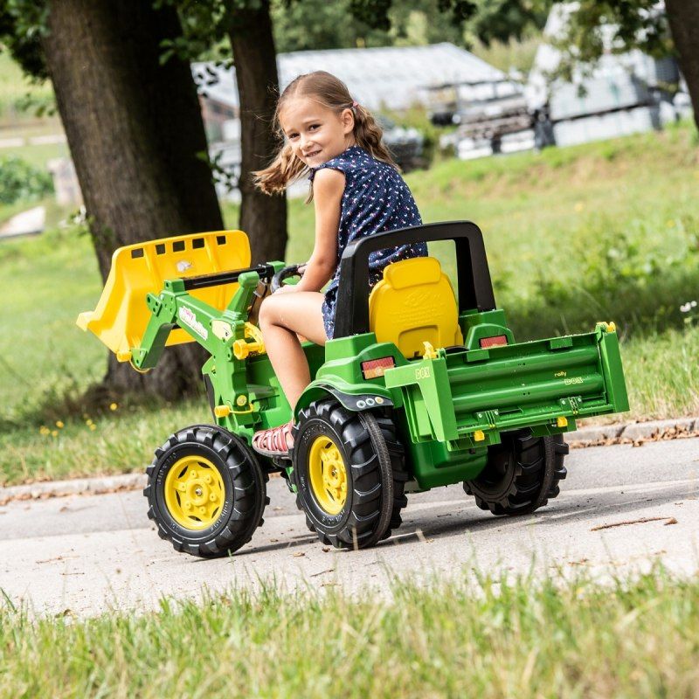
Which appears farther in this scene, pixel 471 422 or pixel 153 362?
pixel 153 362

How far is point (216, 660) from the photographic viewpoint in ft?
13.3

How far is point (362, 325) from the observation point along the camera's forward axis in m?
5.90

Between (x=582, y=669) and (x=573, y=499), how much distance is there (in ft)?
11.5

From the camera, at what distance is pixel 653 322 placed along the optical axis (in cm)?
1205

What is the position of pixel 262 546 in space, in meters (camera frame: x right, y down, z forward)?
(-0.44, 0.99, 6.88)

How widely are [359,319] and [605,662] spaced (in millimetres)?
2650

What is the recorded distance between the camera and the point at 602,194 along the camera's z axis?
30.6 metres

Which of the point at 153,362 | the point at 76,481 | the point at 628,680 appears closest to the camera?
the point at 628,680

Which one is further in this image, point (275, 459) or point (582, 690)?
point (275, 459)

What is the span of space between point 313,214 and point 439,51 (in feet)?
101

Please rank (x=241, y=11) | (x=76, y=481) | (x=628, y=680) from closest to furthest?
(x=628, y=680)
(x=76, y=481)
(x=241, y=11)

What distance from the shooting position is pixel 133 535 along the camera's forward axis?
798cm

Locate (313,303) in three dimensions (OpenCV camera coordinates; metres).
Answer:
(-0.16, -0.20, 6.11)

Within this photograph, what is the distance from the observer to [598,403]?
5965mm

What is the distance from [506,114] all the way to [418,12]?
121ft

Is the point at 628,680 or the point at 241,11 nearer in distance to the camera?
the point at 628,680

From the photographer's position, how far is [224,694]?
12.4 ft

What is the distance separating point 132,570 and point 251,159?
6879 millimetres

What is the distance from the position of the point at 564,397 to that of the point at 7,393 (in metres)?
13.7

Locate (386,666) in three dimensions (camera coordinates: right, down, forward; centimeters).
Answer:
(10, 86, 373)

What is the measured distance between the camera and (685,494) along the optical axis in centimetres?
625

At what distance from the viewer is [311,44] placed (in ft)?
237
